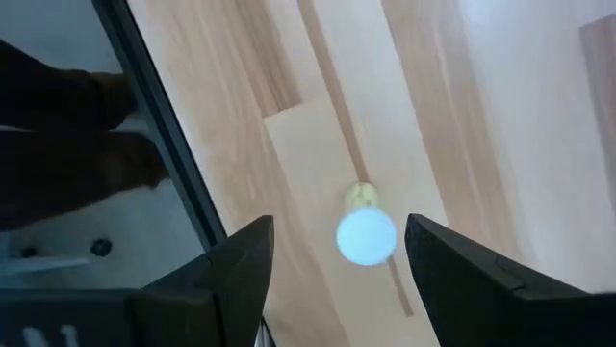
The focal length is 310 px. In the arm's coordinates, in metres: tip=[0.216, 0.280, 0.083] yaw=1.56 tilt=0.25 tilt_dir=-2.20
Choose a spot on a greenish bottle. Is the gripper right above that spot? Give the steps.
Greenish bottle: at (366, 234)
Spot straight below the gripper: (357, 175)
Gap right in the image ≈ 0.008 m
Gap up in the image ≈ -0.012 m
Image right, in the arm's axes = (cos(yaw), sin(yaw)) = (cos(1.56), sin(1.56)) = (0.011, 1.000)
Image up, in the arm's axes = (-sin(yaw), cos(yaw)) = (-1.000, 0.011)
Move = gap right * image right + gap up * image up = 0.008 * (0.011, 1.000) + (-0.012) * (-1.000, 0.011) = (0.012, 0.008) m
New position = tip + move = (0.216, 0.280) + (0.012, 0.008) = (0.228, 0.288) m
Length of the move = sqrt(0.012^2 + 0.008^2) = 0.014 m
Lined up (within 0.02 m)? 0.014 < 0.02, so yes
